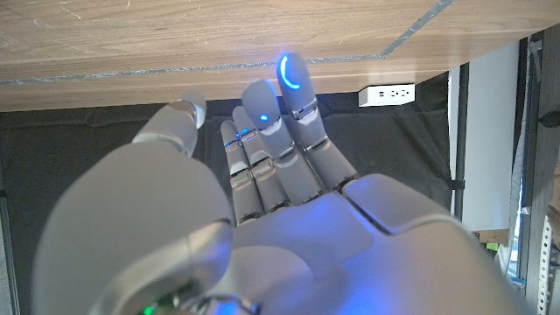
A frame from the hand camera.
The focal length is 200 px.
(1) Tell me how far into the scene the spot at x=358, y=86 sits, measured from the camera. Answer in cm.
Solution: Depth: 56.3 cm.
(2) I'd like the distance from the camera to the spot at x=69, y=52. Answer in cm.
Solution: The depth is 29.9 cm.
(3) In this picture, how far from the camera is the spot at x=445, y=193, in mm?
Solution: 600 mm from the camera.
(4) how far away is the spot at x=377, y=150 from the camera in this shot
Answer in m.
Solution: The camera is 0.633 m from the spot at x=377, y=150.
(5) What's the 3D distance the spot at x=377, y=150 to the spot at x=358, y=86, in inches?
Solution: It comes to 8.0 in.
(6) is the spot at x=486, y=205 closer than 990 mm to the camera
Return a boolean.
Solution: False
